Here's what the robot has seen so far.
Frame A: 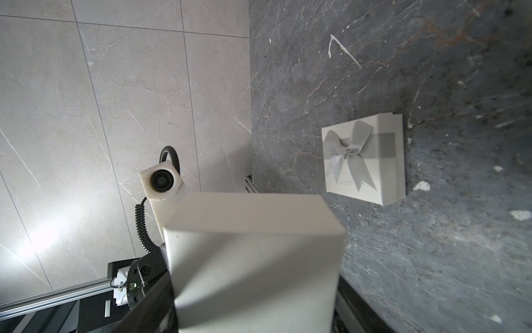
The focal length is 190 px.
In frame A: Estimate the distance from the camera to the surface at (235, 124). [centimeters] 66.1 cm
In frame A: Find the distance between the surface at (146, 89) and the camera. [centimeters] 55.7 cm
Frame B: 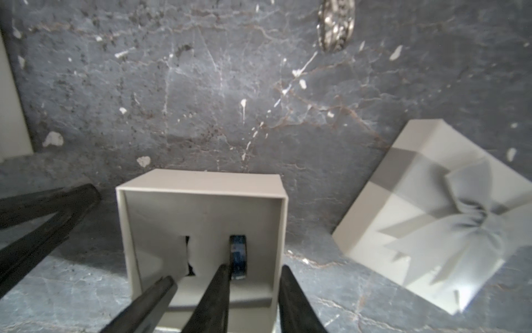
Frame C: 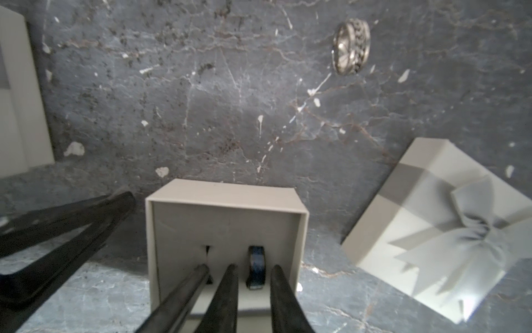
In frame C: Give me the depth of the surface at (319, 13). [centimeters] 9.6 cm
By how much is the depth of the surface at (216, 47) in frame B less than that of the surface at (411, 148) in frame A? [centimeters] 7.2 cm
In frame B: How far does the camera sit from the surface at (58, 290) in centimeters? 13.0 cm
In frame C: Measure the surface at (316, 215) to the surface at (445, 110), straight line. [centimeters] 9.1 cm
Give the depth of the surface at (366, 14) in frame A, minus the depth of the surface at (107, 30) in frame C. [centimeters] 9.4 cm
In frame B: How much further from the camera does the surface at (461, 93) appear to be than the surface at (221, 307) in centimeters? 2.4 cm
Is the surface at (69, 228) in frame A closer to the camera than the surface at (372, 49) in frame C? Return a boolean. false
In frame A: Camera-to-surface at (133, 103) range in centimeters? 55.6 cm
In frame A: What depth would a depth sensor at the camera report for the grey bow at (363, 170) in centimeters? 17.6 cm
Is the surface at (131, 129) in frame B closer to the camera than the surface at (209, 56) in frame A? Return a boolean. true
